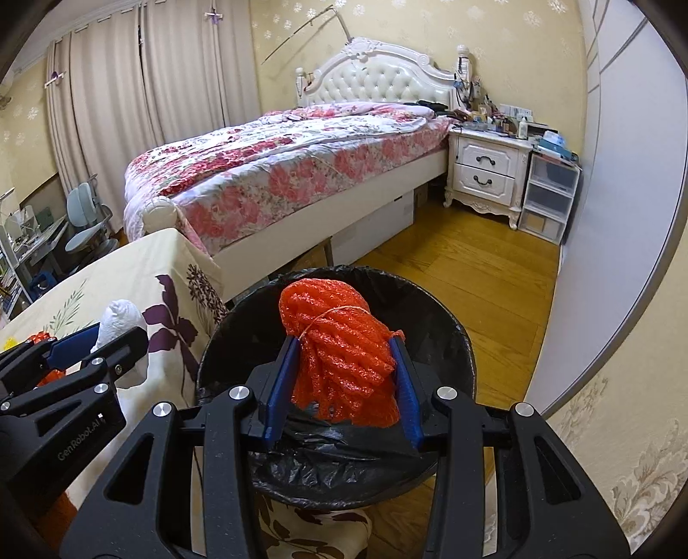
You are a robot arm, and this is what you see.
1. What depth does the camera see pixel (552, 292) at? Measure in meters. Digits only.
0.992
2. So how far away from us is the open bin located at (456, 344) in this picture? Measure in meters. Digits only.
0.240
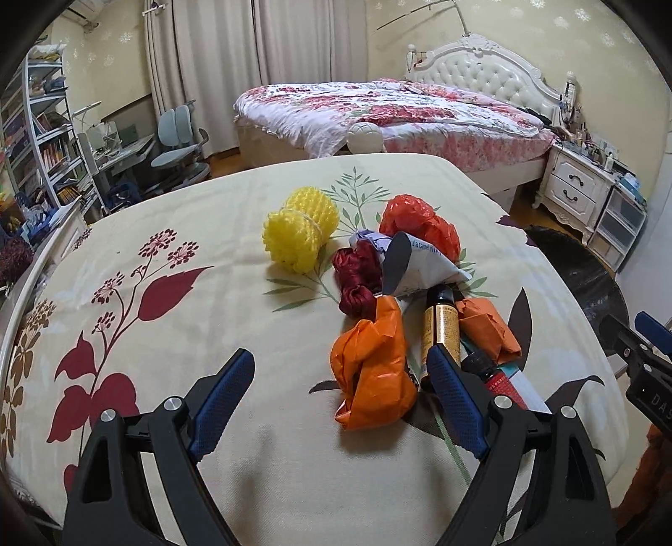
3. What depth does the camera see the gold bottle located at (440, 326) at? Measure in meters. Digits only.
0.144
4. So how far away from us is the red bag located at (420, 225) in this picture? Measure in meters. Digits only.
0.194
